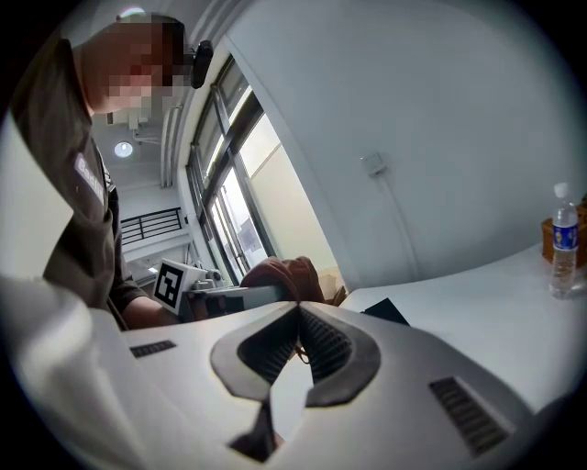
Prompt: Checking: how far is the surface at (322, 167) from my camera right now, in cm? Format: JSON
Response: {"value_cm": 65.1}

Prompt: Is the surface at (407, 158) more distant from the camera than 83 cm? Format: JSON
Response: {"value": false}

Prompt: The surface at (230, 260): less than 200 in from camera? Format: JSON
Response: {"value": true}

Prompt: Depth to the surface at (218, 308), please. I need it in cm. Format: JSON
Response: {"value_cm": 14.8}

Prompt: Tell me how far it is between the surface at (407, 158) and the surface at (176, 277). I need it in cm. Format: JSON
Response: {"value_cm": 73.9}

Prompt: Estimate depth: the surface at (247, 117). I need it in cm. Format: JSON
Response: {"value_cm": 120.9}

